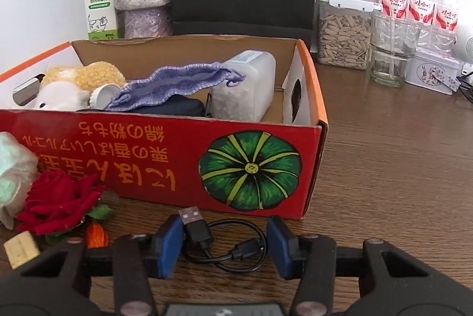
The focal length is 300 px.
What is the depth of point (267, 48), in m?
0.345
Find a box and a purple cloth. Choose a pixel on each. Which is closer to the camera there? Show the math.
Box: pixel (419, 74), depth ≈ 42.7 cm
Purple cloth: pixel (167, 81), depth ≈ 19.6 cm
Compare the depths: 19.6 < 42.7
Closer to the camera: purple cloth
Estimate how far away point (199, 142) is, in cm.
16.5
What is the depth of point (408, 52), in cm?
38.9
